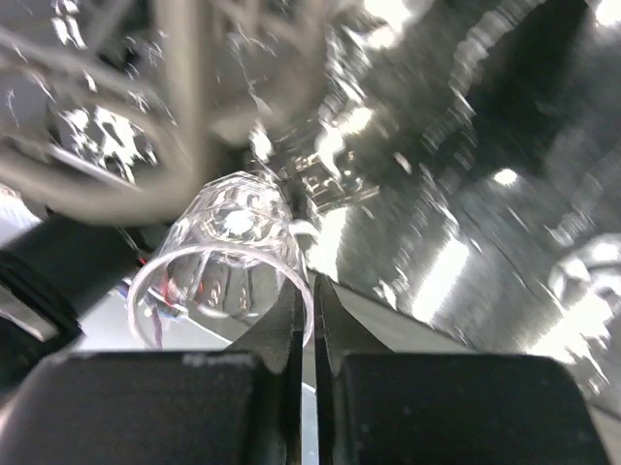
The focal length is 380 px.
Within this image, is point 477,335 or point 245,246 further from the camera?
point 477,335

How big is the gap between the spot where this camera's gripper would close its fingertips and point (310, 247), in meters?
0.052

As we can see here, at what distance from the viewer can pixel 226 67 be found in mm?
156

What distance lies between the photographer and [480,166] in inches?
5.31

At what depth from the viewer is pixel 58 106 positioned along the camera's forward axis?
8.73 inches

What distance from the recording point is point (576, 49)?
0.341 ft

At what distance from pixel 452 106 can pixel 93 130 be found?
0.660 ft

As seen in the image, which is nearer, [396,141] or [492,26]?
[492,26]

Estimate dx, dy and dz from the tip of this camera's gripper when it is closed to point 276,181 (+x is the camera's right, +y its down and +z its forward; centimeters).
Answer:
(-1.7, -4.6, 3.3)

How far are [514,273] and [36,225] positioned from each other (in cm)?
26.0

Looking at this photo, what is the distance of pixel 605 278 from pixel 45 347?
25.5 cm

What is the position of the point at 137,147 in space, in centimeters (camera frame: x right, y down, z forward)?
(-10.0, -5.0, 21.3)

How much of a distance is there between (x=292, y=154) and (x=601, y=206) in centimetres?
11.7

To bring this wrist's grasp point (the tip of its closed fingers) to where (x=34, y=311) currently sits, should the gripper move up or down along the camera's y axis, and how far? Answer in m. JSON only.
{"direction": "down", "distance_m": 0.019}

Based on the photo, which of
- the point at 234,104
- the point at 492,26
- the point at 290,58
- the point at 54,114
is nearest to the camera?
the point at 492,26

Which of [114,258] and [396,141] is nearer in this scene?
[396,141]

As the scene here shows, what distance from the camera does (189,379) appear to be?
0.107ft

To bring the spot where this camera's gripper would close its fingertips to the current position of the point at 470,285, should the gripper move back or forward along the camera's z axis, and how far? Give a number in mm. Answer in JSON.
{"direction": "forward", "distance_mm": 20}

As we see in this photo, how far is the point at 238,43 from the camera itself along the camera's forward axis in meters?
0.147

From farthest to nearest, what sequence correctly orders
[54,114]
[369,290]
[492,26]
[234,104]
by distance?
[54,114] > [369,290] > [234,104] > [492,26]

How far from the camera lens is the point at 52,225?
0.224 meters

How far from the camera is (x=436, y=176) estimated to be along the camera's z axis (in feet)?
0.476

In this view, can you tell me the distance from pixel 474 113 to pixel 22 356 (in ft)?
0.740

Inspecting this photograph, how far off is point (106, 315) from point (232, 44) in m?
0.347

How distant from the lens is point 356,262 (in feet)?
0.627

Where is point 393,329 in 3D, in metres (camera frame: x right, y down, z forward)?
(0.043, 0.051, 0.208)

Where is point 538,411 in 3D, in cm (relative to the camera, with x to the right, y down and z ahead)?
(1.8, 1.4, 3.1)
